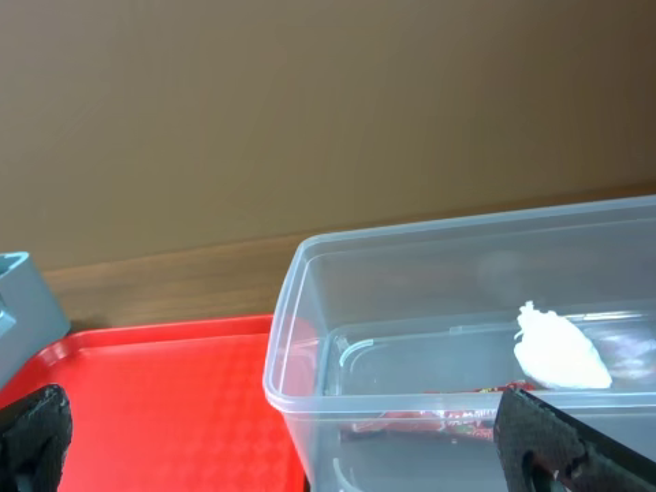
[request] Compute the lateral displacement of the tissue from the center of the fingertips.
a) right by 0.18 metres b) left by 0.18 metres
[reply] a
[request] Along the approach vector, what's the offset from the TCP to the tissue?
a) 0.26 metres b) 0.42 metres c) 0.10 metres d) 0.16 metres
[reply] d
